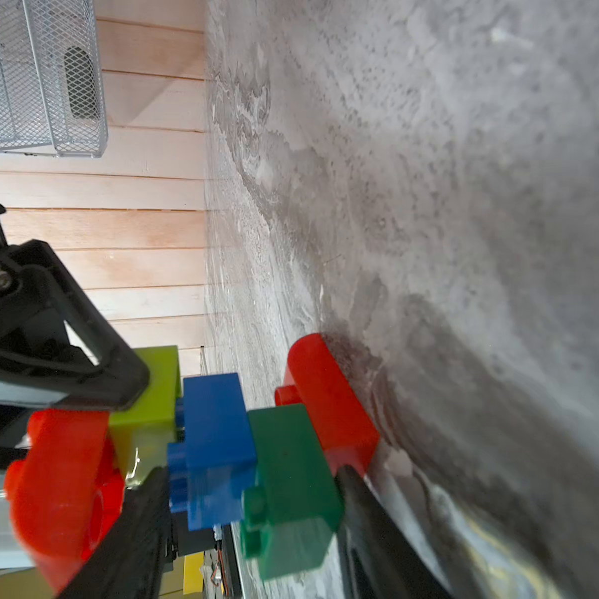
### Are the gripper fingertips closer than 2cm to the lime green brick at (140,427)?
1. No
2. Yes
1.

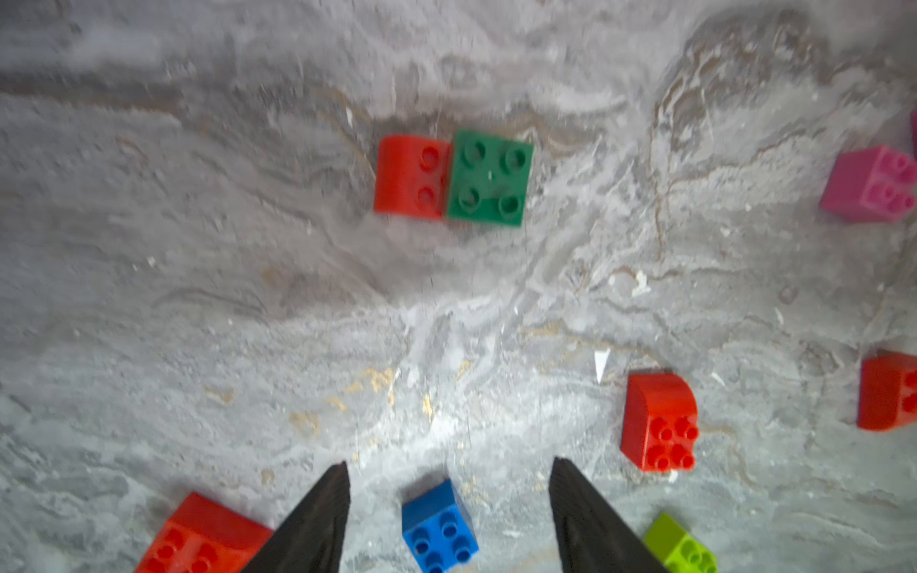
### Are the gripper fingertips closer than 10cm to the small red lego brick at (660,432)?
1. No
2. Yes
1.

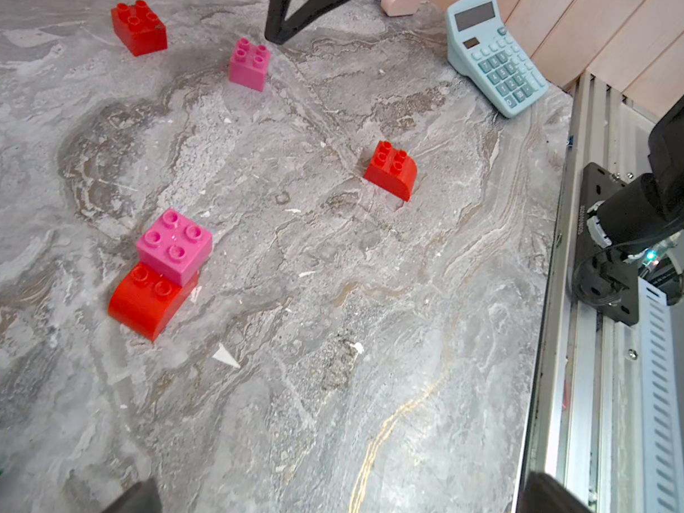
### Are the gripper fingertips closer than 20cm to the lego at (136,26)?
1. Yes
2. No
2.

